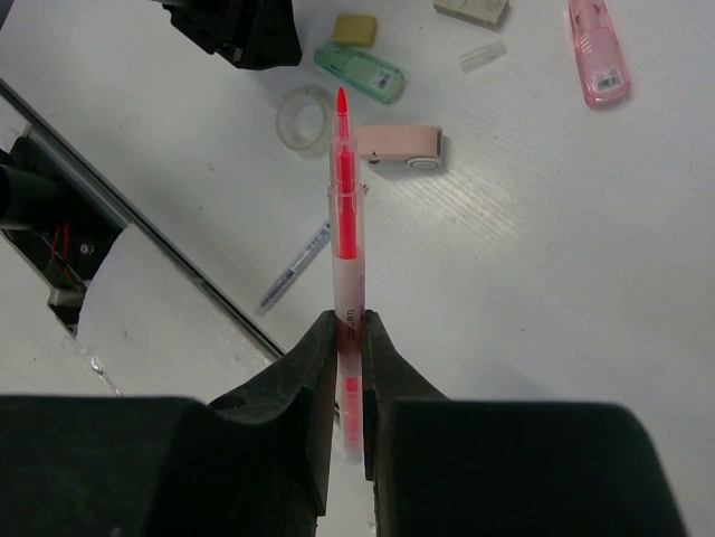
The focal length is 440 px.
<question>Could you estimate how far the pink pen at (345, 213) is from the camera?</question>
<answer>0.121 m</answer>
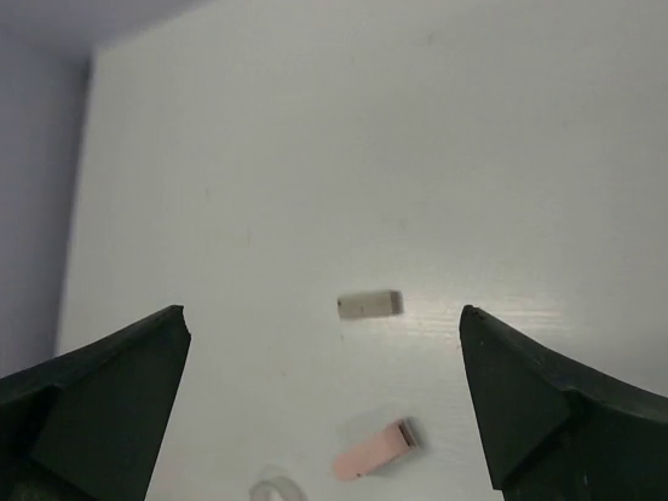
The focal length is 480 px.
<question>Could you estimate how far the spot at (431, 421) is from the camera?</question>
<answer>0.372 m</answer>
